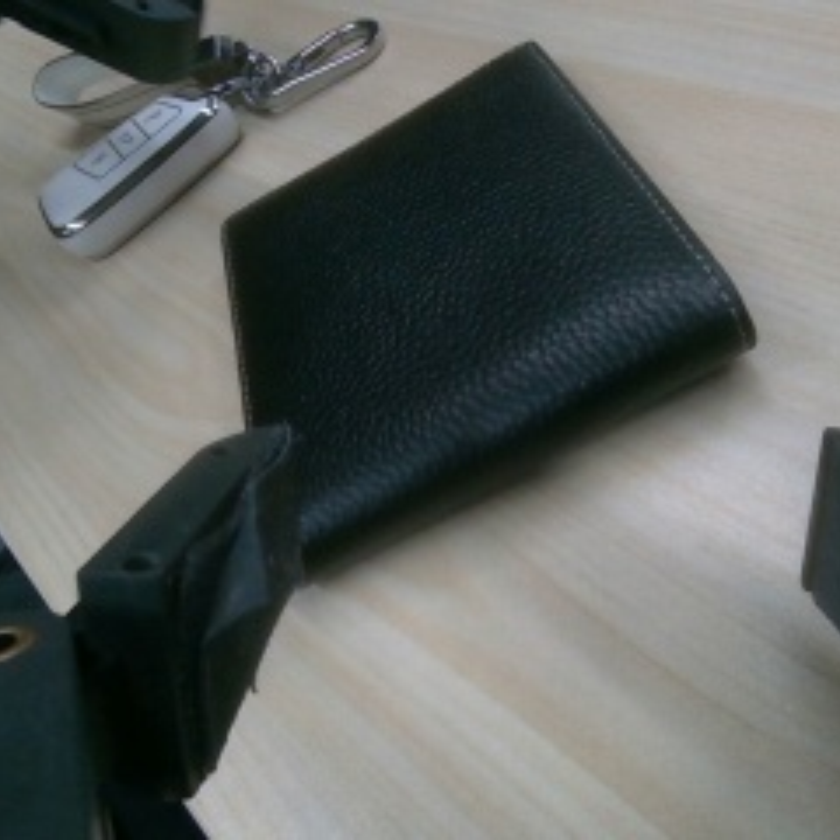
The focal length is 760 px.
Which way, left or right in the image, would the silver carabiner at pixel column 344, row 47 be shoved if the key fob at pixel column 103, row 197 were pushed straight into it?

Right

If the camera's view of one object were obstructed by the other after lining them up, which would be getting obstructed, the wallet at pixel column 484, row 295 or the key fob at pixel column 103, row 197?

The key fob

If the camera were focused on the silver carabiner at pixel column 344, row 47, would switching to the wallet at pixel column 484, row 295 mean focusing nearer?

Yes

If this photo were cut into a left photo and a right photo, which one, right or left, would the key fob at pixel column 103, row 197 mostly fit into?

Left

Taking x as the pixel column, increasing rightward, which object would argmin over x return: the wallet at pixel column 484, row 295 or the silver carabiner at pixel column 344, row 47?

The silver carabiner

